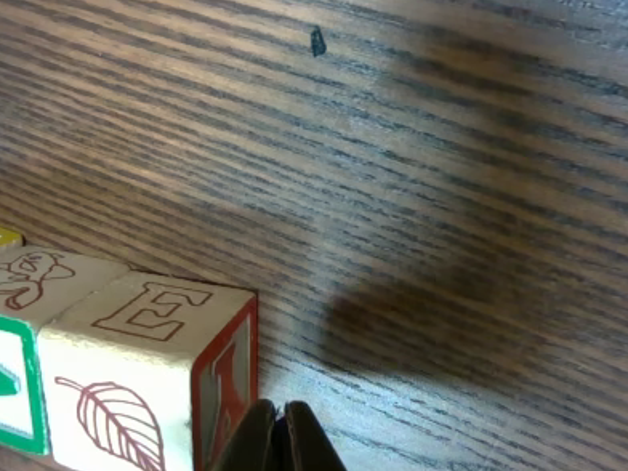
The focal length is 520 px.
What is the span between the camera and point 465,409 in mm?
104

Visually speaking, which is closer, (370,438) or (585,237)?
(585,237)

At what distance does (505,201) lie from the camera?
9.0cm

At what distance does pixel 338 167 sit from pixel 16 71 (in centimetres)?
7.3

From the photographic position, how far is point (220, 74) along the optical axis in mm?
96

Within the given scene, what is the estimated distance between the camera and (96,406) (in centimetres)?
8.8

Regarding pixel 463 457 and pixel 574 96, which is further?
pixel 463 457

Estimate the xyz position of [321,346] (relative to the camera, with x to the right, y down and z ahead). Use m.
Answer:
(0.001, 0.023, 0.108)

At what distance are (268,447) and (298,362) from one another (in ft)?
0.12

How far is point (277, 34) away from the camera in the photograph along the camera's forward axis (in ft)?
0.30

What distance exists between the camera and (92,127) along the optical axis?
10.7 cm

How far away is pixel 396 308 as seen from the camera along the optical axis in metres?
0.10

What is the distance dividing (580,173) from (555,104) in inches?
0.47

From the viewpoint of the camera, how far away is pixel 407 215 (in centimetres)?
9.5

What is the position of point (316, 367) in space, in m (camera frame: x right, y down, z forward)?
(0.000, 0.028, 0.110)

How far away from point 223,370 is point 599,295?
0.219 ft

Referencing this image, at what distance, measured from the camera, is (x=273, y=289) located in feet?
0.35

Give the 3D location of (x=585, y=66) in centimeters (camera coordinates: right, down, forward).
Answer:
(4.1, -2.6, 8.1)

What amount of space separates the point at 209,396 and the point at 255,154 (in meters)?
0.04

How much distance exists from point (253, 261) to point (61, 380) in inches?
1.65
